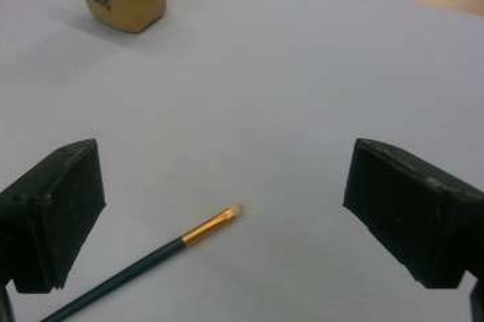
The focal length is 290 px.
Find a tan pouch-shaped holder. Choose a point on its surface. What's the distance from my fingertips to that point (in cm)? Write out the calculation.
Where the fingertips would meet: pixel (227, 177), depth ≈ 11.2 cm
Tan pouch-shaped holder: pixel (124, 14), depth ≈ 28.1 cm
Forward = object depth − fingertip depth = 28.1 − 11.2 = 16.9 cm
Right of the fingertips ≈ -8.6 cm
Down from the fingertips ≈ -14.9 cm
Total distance = √(forward² + right² + down²) = √(16.9² + (-8.6)² + (-14.9)²) = 24.1 cm
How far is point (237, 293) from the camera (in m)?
0.163
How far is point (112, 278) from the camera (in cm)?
16.8
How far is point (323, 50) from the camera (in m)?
0.274
